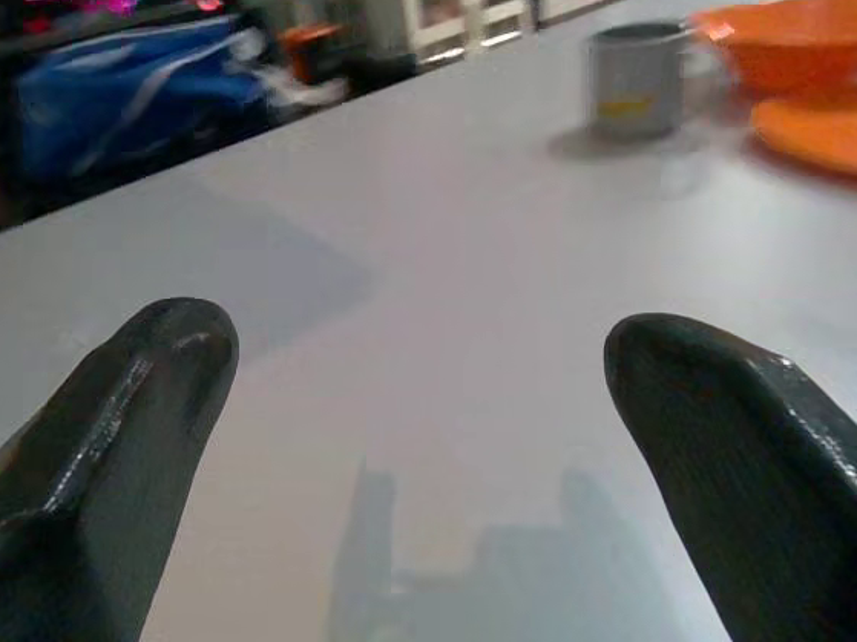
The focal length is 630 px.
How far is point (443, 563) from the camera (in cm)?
21.3
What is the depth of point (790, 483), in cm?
6.5
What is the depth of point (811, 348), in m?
0.270
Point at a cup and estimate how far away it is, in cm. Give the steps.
Location: (633, 58)
Edges: (589, 80), (682, 80)
Size in the image = 682 - 589 = 93 px
Physical size: about 6.8 cm
Distance from the camera = focal length * physical size / size in the image = 630 * 6.8 / 93 = 46.1 cm
